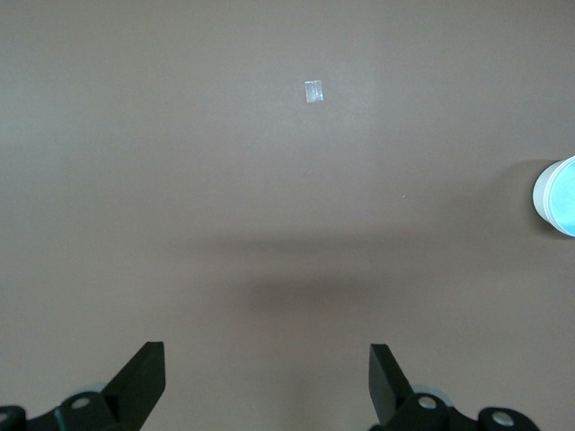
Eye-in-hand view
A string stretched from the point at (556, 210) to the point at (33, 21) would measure 81.1 cm.
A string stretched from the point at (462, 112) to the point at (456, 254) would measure 21.8 cm.
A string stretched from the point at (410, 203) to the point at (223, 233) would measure 29.9 cm.
